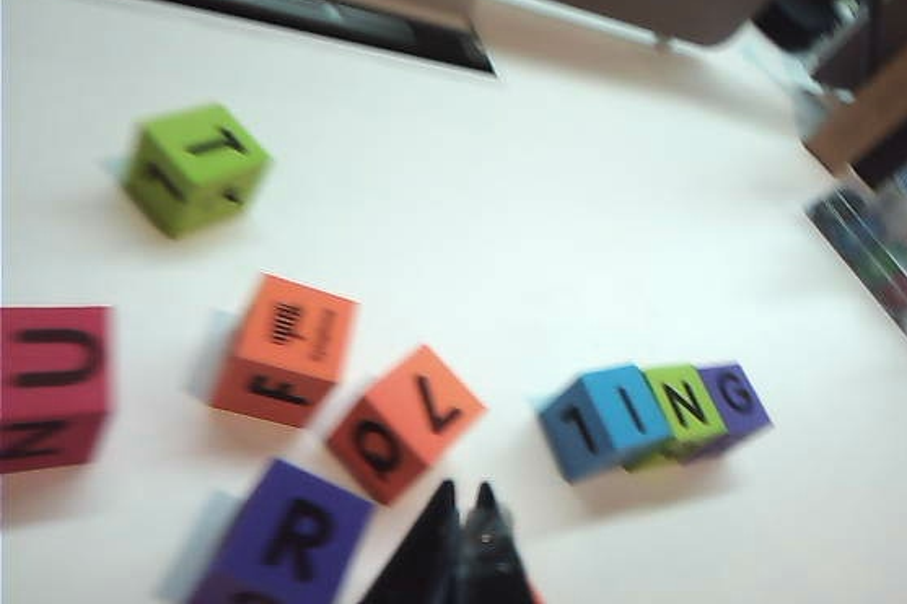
Aiming the tool tip at the purple block at (290, 539) without moving forward requires 4 in to the left and 7 in down.
The lateral shift required before the jaws line up with the carried block at (56, 347) is 7 in to the left.
The lateral shift required before the jaws line up with the orange block at (290, 342) is 4 in to the left.
The forward offset of the purple block at (290, 539) from the gripper's fingertips along the gripper's axis is 5 in.
